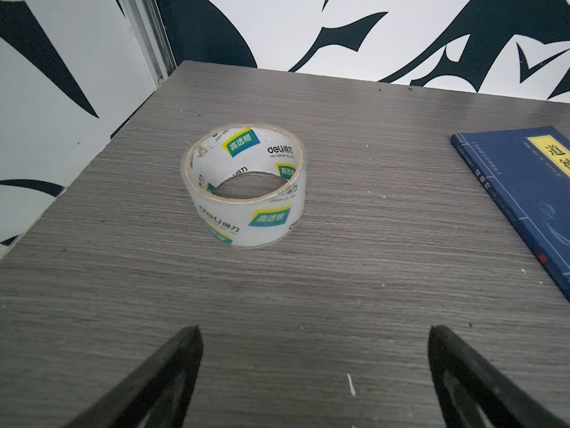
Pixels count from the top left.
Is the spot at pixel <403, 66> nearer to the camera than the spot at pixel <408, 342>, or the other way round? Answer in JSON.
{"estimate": "spot at pixel <408, 342>"}
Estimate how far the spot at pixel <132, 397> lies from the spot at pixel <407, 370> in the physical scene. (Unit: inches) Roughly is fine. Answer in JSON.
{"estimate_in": 5}
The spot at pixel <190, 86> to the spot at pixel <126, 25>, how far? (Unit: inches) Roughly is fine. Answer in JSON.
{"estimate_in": 5}
